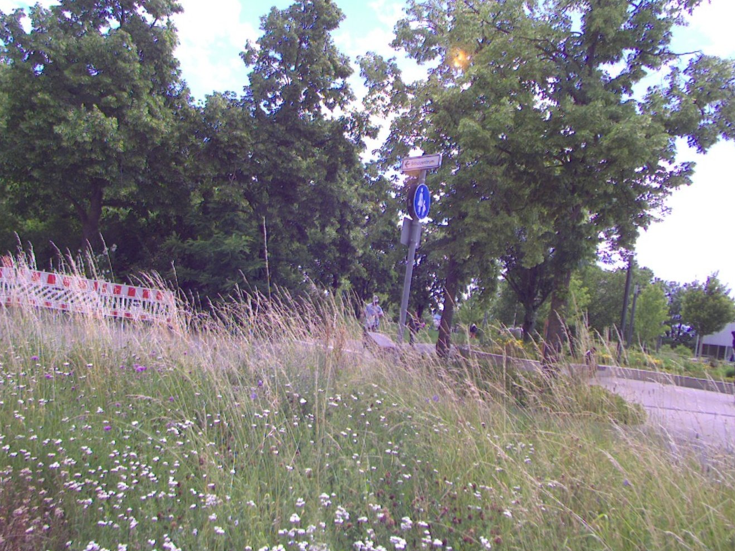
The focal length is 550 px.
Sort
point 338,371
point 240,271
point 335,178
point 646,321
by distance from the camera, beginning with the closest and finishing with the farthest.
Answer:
point 338,371 < point 240,271 < point 335,178 < point 646,321

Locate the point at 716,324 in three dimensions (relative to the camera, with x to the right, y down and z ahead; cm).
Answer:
(1975, 271, 3262)

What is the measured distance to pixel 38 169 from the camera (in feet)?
58.6

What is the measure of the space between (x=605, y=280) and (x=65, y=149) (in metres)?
74.0

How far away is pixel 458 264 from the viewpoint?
1648cm

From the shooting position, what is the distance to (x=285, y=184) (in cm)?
1869

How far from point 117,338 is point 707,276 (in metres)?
35.6

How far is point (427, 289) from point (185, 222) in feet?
115

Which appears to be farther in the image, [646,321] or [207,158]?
[646,321]

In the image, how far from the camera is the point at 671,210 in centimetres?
2544

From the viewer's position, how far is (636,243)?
13285mm

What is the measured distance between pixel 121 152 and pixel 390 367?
40.8 feet

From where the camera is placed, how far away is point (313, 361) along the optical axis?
4955 mm

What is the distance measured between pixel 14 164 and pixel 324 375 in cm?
1481

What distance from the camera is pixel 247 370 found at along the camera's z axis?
5763 mm

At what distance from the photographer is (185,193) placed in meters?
17.3

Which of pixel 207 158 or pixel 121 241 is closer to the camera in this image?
pixel 207 158

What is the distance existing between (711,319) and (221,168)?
28.9 m

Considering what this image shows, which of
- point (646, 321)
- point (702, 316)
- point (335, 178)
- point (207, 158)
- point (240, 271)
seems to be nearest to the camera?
point (207, 158)

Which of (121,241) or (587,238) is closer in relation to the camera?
(587,238)

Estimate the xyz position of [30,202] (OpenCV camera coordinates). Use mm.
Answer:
(-12609, -2634, 19951)

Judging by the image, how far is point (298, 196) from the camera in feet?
61.8

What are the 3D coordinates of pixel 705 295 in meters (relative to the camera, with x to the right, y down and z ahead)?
(19.26, 1.14, 32.92)
